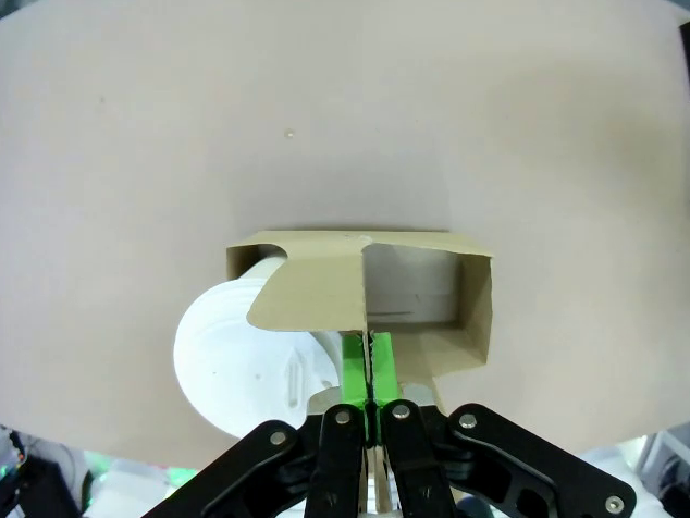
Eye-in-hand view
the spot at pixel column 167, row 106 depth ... 34.8 centimetres
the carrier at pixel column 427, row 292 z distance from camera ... 36.8 centimetres
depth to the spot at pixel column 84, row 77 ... 34.3 centimetres
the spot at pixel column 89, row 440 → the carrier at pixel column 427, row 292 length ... 46.1 centimetres
